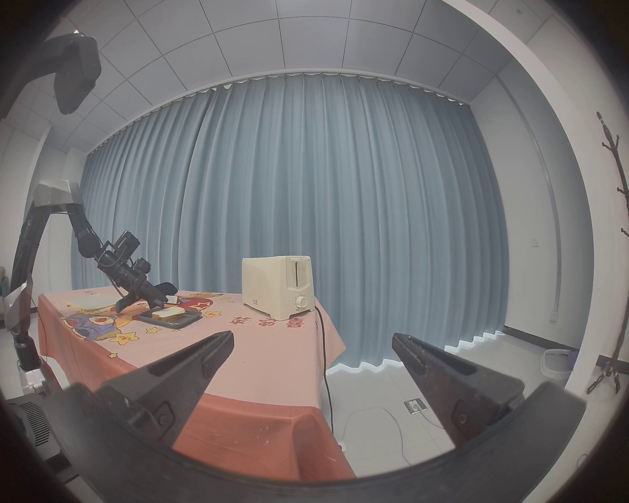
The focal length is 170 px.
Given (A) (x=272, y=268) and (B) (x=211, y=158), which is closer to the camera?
(A) (x=272, y=268)

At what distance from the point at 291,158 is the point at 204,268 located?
110.3 centimetres

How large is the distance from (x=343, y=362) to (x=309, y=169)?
1.54m

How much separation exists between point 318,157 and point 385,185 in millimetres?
563

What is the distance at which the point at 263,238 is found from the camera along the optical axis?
1.21 meters

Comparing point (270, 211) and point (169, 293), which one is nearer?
point (169, 293)

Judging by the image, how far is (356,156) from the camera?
1.24 m

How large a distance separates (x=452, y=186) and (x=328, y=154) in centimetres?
112.9

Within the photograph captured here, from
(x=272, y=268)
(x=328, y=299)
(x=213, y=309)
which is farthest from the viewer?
(x=328, y=299)

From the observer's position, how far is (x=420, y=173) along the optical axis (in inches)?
48.15

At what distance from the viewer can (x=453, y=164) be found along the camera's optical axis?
121.4 centimetres

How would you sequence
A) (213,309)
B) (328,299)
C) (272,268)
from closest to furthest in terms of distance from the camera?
1. (272,268)
2. (213,309)
3. (328,299)

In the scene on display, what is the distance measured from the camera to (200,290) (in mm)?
1186

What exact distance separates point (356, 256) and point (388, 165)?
799 millimetres

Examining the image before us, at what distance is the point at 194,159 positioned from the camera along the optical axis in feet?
4.00

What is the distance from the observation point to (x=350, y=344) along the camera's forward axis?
118.2cm

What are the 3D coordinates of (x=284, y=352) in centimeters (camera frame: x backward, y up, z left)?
(-25.5, -16.5, 4.9)

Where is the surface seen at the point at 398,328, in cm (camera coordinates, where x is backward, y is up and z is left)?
(-117.8, -59.3, -64.9)

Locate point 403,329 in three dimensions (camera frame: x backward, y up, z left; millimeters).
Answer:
(-1177, -601, -695)

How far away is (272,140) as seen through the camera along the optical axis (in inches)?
49.52

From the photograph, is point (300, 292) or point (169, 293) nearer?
point (300, 292)

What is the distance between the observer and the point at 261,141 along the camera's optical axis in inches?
49.63

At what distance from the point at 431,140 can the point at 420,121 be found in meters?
0.25
